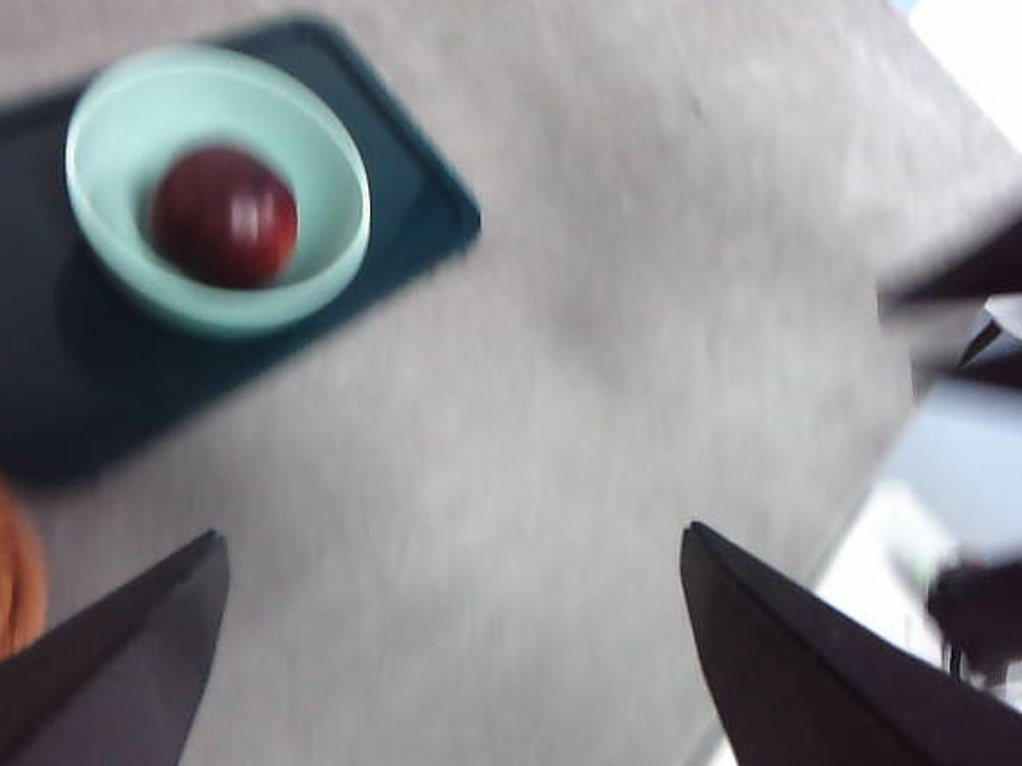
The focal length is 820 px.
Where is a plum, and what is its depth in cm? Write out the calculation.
Position in the image: (224, 217)
Edge pixels: (164, 176), (288, 263)
Size in pixels = sqrt((288 - 164)**2 + (263 - 176)**2) = 151 px
Actual size ~ 6.1 cm
Distance from the camera = focal length * actual size / size in pixels = 820 * 6.1 / 151 = 33.1 cm
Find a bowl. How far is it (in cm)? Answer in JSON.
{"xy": [325, 163], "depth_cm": 38.5}
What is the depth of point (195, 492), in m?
0.34
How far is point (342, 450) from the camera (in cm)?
37.1
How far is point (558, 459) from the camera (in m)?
0.42
